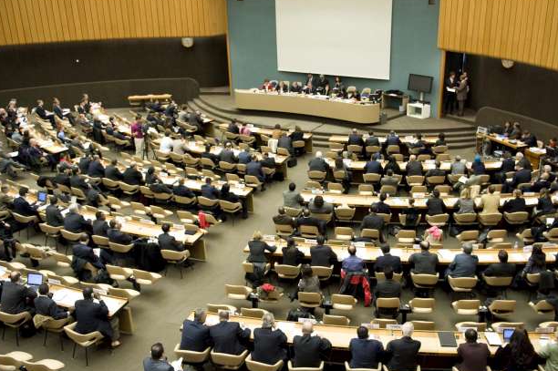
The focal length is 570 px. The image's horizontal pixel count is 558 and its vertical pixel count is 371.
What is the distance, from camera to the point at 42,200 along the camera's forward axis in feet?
46.0

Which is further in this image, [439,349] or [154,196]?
[154,196]

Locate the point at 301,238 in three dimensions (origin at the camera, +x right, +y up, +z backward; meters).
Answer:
(0.46, -1.09, -11.64)

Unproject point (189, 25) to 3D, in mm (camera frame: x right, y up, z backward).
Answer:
(-3899, 6958, -25278)

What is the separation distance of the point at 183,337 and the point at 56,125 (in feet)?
51.1

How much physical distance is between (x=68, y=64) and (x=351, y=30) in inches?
509

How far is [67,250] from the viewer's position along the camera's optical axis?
44.3 ft

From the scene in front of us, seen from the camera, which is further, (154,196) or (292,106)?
(292,106)

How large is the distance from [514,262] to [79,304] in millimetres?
7699

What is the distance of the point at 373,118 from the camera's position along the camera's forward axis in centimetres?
2081

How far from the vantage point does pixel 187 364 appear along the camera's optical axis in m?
8.84

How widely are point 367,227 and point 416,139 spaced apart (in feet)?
21.3

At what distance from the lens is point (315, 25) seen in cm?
2374

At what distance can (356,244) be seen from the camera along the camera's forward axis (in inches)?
447

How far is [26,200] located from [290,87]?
12770 mm

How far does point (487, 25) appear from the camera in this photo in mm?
18396

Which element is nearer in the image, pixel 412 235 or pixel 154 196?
pixel 412 235

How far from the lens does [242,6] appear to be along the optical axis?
2516cm

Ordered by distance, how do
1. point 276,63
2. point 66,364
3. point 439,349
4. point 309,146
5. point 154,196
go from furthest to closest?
point 276,63 > point 309,146 > point 154,196 > point 66,364 > point 439,349

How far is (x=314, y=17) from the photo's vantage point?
2368 centimetres

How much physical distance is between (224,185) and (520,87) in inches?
451

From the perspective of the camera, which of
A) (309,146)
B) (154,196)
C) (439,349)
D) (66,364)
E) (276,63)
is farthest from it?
(276,63)

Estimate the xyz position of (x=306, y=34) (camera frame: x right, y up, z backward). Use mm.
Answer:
(1184, 6375, -24107)
